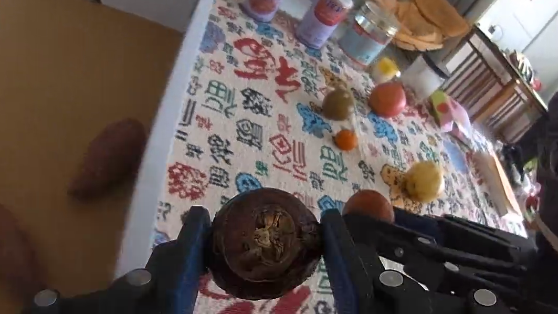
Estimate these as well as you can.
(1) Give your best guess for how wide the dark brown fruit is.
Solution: ~4.1 cm
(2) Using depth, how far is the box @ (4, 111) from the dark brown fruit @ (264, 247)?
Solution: ~28.4 cm
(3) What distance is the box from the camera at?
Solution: ~23.5 cm
